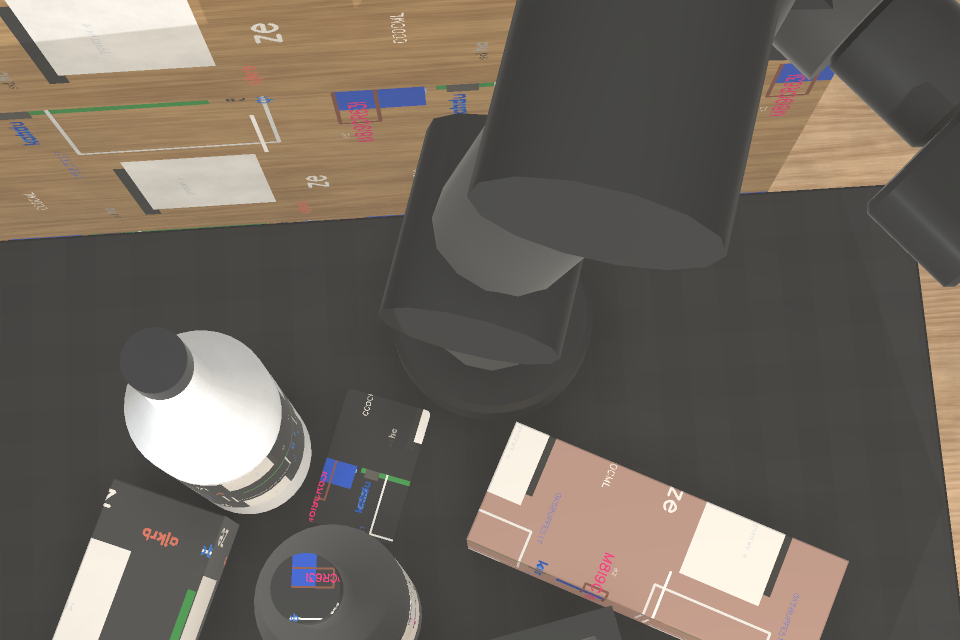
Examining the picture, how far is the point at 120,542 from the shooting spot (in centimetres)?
95.3

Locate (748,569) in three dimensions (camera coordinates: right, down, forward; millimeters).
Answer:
(152, 141, 934)

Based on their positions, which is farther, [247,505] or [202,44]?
[202,44]

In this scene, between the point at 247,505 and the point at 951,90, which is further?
the point at 247,505

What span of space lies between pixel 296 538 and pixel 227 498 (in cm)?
12.2

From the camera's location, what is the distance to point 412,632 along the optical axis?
3.018 ft

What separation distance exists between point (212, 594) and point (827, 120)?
1071mm

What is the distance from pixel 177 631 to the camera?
94.2cm

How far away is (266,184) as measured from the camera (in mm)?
1469

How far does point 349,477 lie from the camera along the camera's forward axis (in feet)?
3.338

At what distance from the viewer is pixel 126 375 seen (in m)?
0.726

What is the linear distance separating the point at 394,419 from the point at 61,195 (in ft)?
1.860

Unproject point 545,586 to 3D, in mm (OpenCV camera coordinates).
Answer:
(40, 162, 1003)

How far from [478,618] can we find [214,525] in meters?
0.171

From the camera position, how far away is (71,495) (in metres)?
1.017

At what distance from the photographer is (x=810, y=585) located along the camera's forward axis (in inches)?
36.70

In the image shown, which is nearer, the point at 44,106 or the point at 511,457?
the point at 511,457

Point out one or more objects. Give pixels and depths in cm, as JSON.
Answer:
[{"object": "bottle", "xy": [213, 418], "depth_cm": 79.7}]
